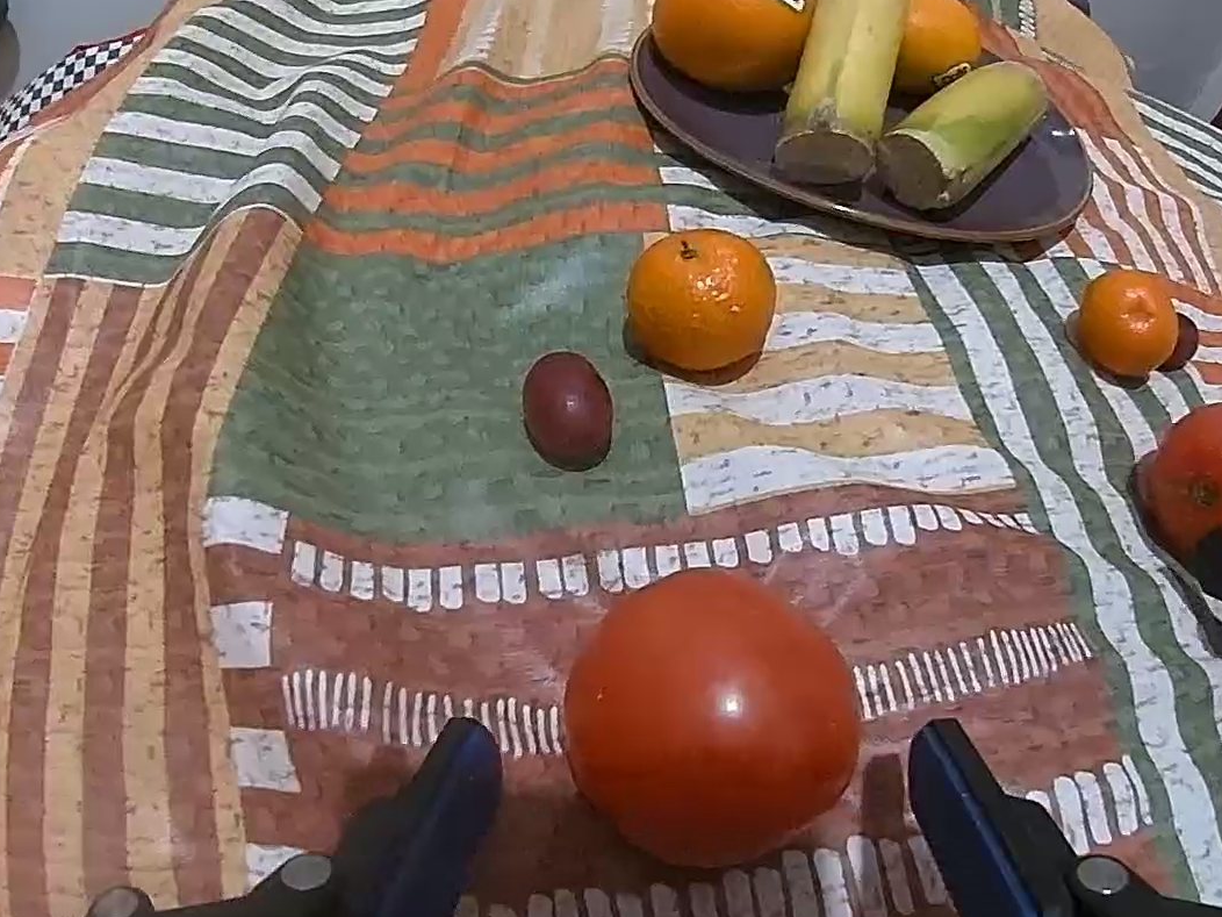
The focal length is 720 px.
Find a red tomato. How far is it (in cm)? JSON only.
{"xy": [712, 710], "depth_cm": 9.8}
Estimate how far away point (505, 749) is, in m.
0.13
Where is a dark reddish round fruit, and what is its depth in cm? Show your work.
Location: (563, 391)
Edge pixels: (522, 410), (612, 410)
Span in pixels = 612 − 522 = 90 px
Physical span ≈ 2.1 cm
Distance = focal length × physical span ÷ span in pixels = 720 × 2.1 ÷ 90 = 16.8 cm
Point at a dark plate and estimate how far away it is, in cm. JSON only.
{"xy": [1035, 191], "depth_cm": 23.7}
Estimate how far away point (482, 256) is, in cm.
19.6
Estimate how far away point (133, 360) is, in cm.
16.0
